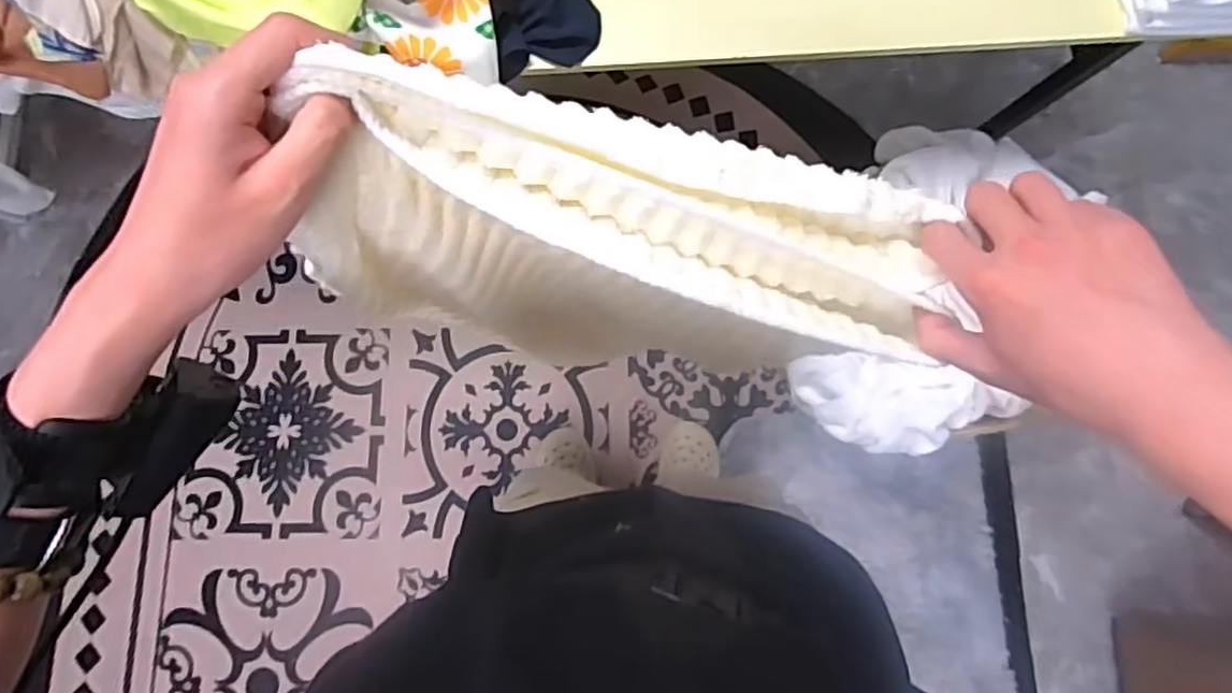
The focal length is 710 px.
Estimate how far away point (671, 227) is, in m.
0.35
